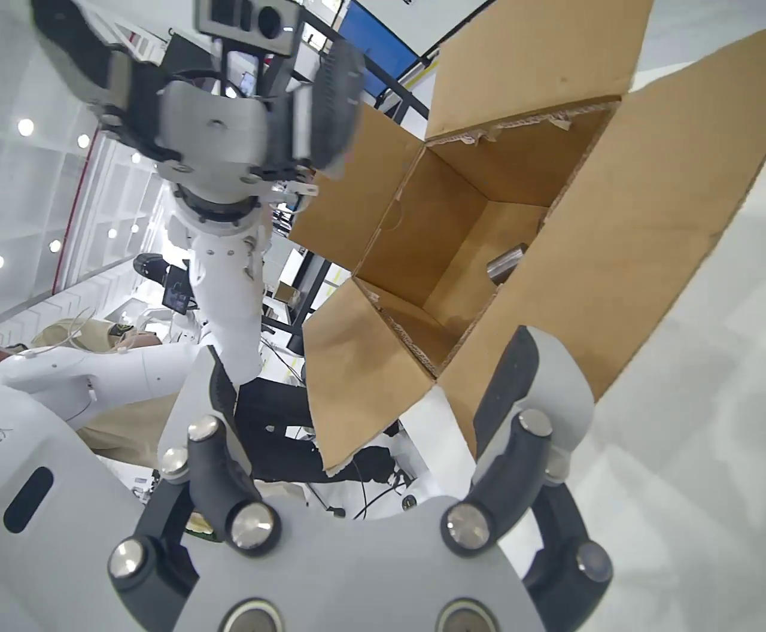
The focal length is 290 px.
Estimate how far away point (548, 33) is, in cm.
21.2
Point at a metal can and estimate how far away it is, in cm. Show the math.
Location: (505, 263)
Opposite edges: (490, 279), (525, 244)
Size in the image = √((525 - 490)² + (279 - 244)²) = 49 px
Physical size ≈ 6.2 cm
Distance = focal length · physical size / size in the image = 290 · 6.2 / 49 = 36.7 cm
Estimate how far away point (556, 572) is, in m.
0.062
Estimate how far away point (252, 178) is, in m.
0.182
